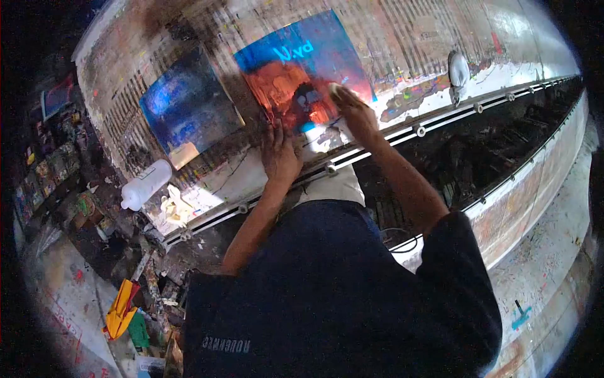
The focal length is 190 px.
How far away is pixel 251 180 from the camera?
60.9 centimetres

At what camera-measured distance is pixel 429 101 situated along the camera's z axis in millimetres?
475

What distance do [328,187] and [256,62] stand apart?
0.40 meters

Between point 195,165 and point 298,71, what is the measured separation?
424mm

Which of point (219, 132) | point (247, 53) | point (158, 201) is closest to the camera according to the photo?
point (247, 53)

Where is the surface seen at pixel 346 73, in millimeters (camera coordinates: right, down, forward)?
(101, -321, 435)

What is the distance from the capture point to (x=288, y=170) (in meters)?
0.46

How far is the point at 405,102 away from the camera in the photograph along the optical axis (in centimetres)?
47.4

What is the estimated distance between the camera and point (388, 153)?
40.7 centimetres

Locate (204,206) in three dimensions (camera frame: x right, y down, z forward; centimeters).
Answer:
(-37.6, 4.4, 62.7)

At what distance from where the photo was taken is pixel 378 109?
49.0 centimetres

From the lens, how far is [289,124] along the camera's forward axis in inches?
19.67

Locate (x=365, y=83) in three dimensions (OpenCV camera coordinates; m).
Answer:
(0.155, -0.302, 0.451)

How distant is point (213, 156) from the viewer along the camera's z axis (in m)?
0.54

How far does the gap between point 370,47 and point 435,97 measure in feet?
0.87

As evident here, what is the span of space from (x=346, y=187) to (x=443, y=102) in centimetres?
43.7

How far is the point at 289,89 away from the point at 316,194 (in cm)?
29.3

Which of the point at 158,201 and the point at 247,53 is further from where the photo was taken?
the point at 158,201

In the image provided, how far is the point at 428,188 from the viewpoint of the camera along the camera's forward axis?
33.2 cm

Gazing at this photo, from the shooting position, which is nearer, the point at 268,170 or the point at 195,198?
the point at 268,170

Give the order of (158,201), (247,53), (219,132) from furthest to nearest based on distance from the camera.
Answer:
(158,201)
(219,132)
(247,53)

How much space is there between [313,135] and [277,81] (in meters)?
0.18

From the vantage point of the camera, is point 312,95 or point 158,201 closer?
point 312,95
